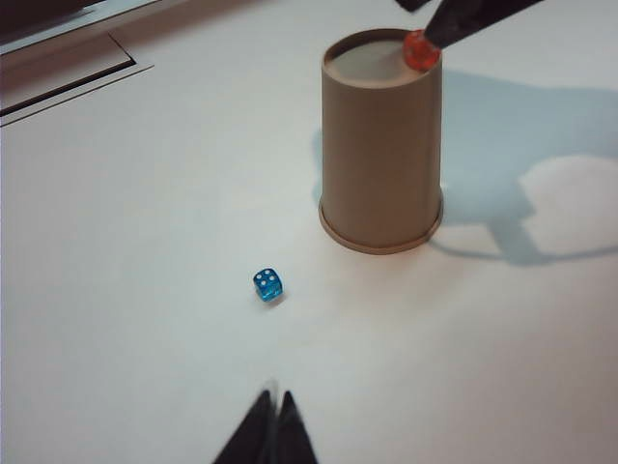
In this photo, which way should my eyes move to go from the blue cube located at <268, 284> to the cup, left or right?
right
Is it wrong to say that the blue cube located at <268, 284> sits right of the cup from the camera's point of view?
yes
